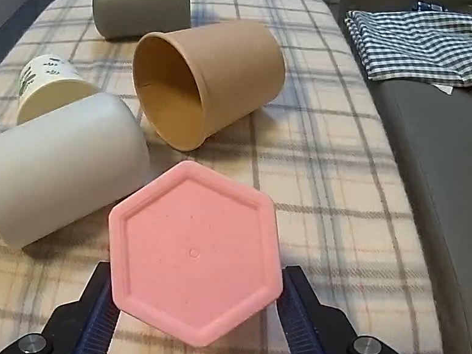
The real-world width of the pink hexagonal cup is close to 5 cm.
